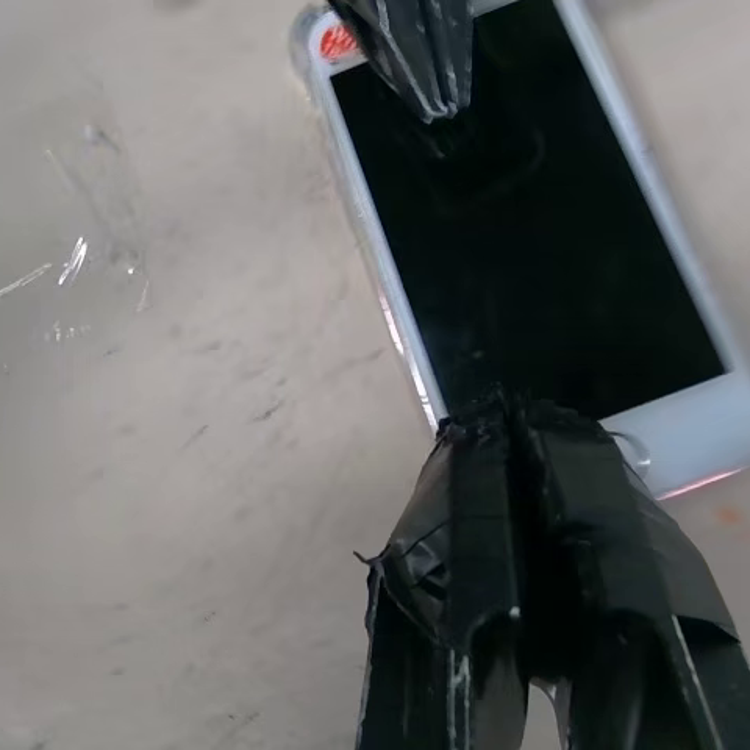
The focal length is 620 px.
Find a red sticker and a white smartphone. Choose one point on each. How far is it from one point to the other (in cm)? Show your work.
Red sticker: at (336, 39), depth ≈ 13.3 cm
White smartphone: at (563, 249), depth ≈ 11.9 cm
Offset across the image ≈ 6.7 cm
Depth offset = 13.3 − 11.9 = 1.4 cm
Total distance = √(offset across the image² + depth offset²) = √(6.7² + 1.4²) = 6.8 cm
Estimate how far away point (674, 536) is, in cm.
6.5
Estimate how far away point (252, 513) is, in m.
0.119
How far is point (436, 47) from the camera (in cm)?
12.0
